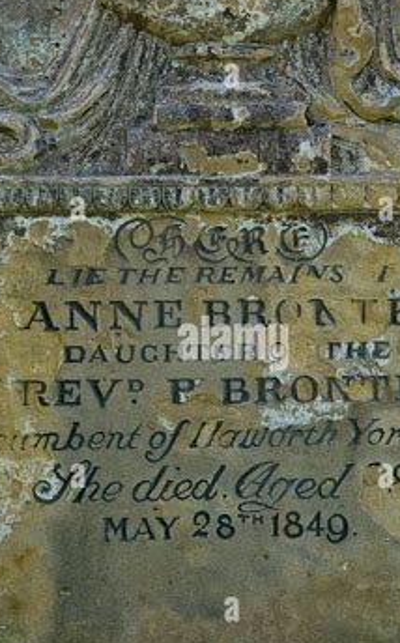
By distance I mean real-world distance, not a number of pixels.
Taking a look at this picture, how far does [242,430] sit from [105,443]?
1.30 ft

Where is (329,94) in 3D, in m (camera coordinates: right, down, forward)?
(0.38, -0.66, 5.05)

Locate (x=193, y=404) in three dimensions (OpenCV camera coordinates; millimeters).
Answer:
(-19, 241, 4960)

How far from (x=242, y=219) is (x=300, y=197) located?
0.18 metres

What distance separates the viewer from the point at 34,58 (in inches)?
199

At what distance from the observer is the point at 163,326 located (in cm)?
497

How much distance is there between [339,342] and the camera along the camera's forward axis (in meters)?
4.98

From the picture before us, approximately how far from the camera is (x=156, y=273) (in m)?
4.97

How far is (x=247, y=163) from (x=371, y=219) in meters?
0.39

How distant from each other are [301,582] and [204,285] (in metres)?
0.90

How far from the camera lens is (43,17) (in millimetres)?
5058

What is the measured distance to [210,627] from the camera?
194 inches

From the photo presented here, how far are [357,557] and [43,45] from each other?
175 centimetres

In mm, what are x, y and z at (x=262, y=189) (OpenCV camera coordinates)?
(181, -380, 4966)

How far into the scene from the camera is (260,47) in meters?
5.07

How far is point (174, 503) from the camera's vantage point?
494 cm

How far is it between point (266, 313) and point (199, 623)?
917mm

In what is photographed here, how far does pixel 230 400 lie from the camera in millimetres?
4959
